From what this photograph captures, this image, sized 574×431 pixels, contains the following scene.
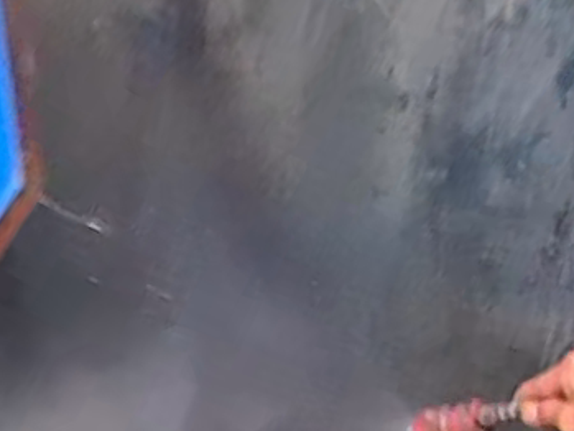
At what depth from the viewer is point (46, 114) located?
127.0 centimetres

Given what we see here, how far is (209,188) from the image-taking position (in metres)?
1.306

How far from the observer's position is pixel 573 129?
1.265m

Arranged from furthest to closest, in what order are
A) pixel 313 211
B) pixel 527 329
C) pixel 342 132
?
pixel 527 329 → pixel 313 211 → pixel 342 132

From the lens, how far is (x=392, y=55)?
3.678 ft

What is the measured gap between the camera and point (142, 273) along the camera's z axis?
4.714ft

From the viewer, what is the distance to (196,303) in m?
1.452

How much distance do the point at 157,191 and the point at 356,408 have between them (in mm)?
503

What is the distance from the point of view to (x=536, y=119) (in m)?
1.247

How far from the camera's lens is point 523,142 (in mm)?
1262

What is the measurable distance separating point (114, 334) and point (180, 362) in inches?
4.57

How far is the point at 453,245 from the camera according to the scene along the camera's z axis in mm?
1367

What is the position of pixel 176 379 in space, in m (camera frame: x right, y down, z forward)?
(-0.179, 0.266, 1.502)

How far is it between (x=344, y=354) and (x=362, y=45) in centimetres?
57.2

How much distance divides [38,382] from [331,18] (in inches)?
32.04

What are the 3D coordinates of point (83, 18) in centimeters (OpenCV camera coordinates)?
(-25.0, -24.0, 113.2)

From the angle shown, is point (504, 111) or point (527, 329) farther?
point (527, 329)

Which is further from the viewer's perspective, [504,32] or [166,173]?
[166,173]

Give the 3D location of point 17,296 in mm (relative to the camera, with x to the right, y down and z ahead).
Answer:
(-427, 129, 1459)

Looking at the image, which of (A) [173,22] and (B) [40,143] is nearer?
(A) [173,22]

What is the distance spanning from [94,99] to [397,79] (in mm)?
403

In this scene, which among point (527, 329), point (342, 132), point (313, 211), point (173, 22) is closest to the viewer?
point (173, 22)

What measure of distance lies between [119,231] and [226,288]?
7.32 inches
